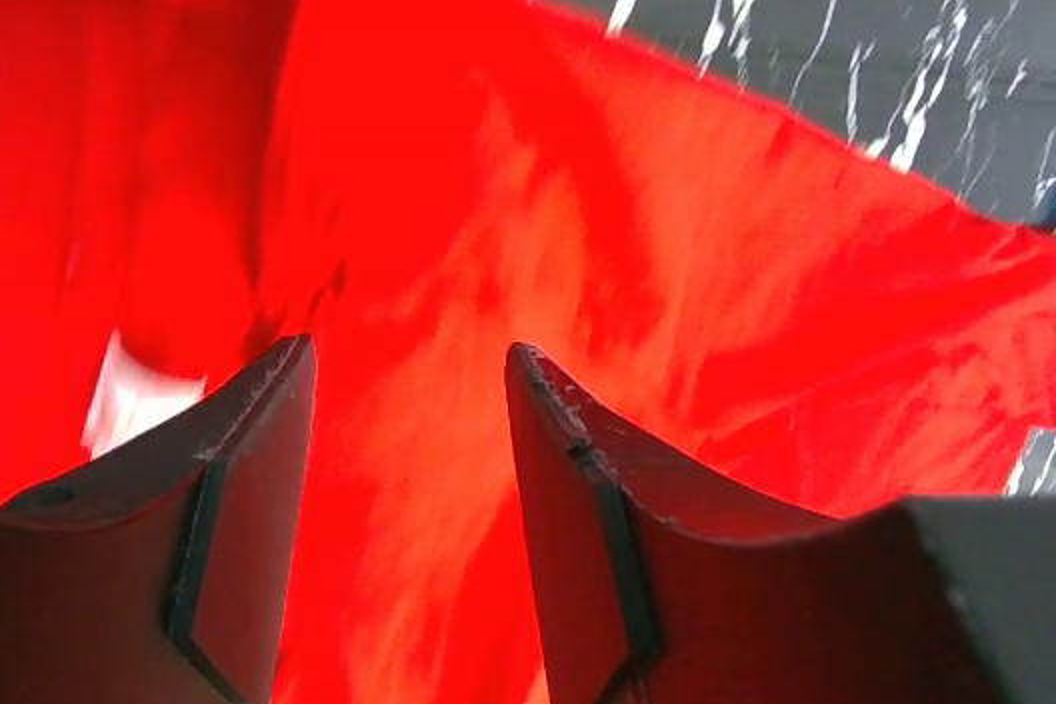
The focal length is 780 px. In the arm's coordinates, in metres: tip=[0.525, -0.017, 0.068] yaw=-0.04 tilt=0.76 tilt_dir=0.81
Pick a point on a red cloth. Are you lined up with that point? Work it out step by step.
Red cloth: at (277, 119)
Going straight down, the gripper lands at: (314, 294)
Gap right in the image ≈ -0.008 m
Gap up in the image ≈ 0.042 m
Image right, in the arm's axes = (cos(yaw), sin(yaw)) = (cos(-0.04), sin(-0.04)) = (0.999, -0.040)
Image up, in the arm's axes = (-sin(yaw), cos(yaw)) = (0.040, 0.999)
Move = gap right × image right + gap up × image up = -0.008 × (0.999, -0.040) + 0.042 × (0.040, 0.999) = (-0.006, 0.042) m
Target = tip + move = (0.525, -0.017) + (-0.006, 0.042) = (0.519, 0.025) m
Distance to move = √((-0.006)² + 0.042²) = 0.042 m
Lined up (within 0.02 m)? 0.042 ≥ 0.02, so no
